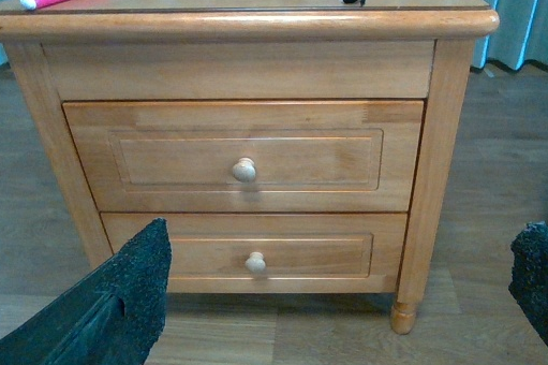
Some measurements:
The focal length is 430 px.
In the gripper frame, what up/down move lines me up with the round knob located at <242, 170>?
18.4 centimetres down

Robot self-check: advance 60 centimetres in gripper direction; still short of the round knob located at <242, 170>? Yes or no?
no

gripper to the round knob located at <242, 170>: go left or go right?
left

